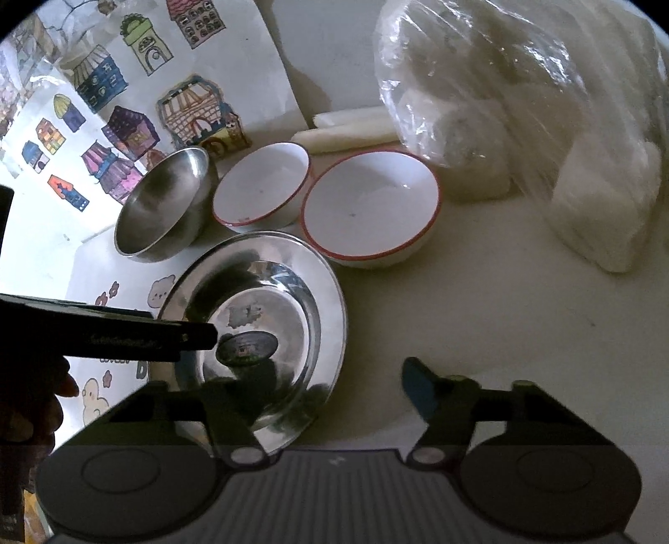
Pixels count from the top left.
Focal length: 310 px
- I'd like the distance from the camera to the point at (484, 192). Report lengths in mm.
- 190 mm
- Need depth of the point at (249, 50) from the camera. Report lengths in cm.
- 19.3 cm
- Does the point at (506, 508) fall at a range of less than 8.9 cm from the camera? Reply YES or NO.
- YES
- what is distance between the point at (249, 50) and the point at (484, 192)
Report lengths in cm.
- 21.7 cm
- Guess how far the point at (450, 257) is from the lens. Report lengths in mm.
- 190 mm
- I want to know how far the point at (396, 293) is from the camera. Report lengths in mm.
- 193 mm
